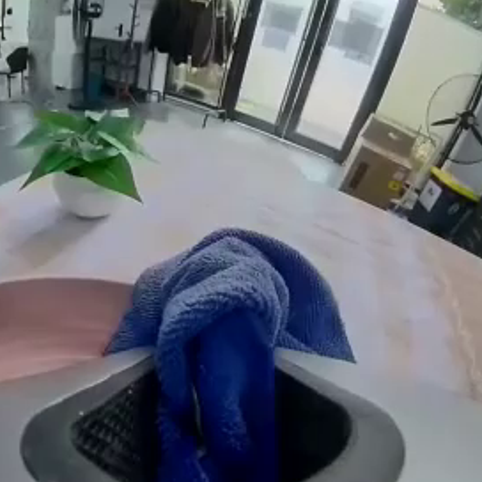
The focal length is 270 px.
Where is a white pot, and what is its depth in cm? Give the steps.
Location: (85, 199)
Endpoints: (54, 185), (111, 210)
Size in pixels = √((111 - 54)² + (210 - 185)²) = 62 px
Actual size ≈ 5.0 cm
Depth = focal length · actual size / size in pixels = 270 · 5.0 / 62 = 21.8 cm
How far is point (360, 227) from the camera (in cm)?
32.4
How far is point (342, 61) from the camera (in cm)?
248.4
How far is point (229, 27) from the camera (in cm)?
259.0
